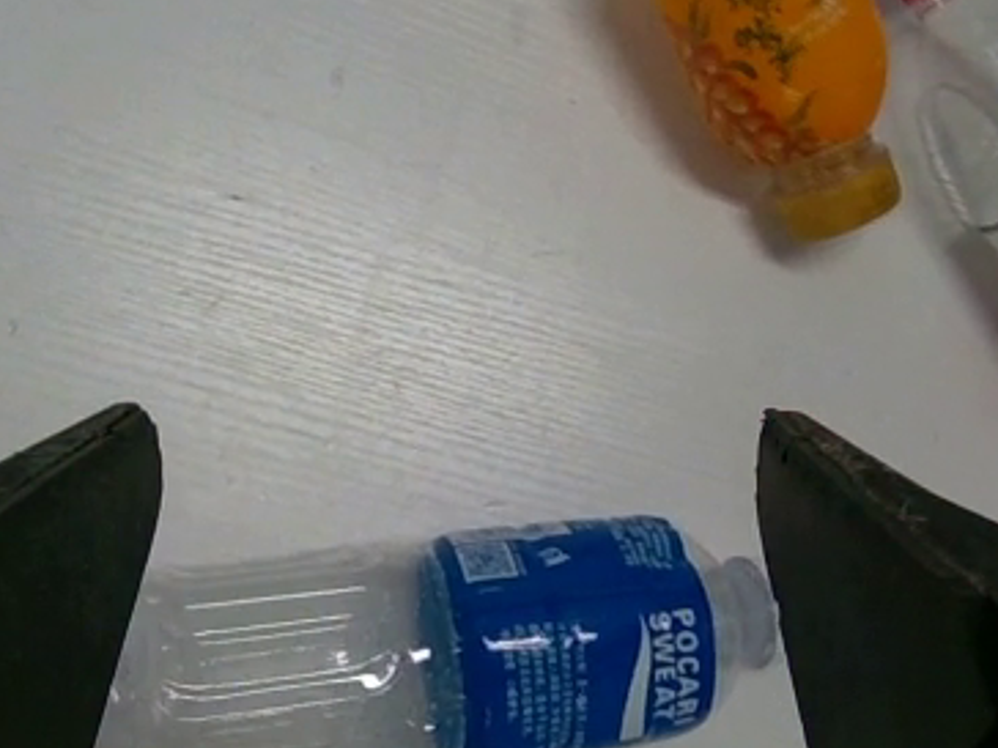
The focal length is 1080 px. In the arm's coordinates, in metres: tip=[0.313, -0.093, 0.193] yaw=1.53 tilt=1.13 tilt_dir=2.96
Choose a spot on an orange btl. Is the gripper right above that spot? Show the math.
Orange btl: pixel (766, 28)
Spot straight below the gripper: (295, 499)
Gap right in the picture ≈ 0.125 m
Gap up in the picture ≈ 0.137 m
Picture right, in the arm's axes = (cos(yaw), sin(yaw)) = (cos(1.53), sin(1.53)) = (0.041, 0.999)
Picture up, in the arm's axes = (-sin(yaw), cos(yaw)) = (-0.999, 0.041)
Move = gap right · picture right + gap up · picture up = 0.125 · (0.041, 0.999) + 0.137 · (-0.999, 0.041) = (-0.132, 0.130) m
Goal = tip + move = (0.313, -0.093) + (-0.132, 0.130) = (0.181, 0.037) m
Distance to move = √((-0.132)² + 0.130²) = 0.185 m
Lined up (within 0.02 m)? 0.185 ≥ 0.02, so no
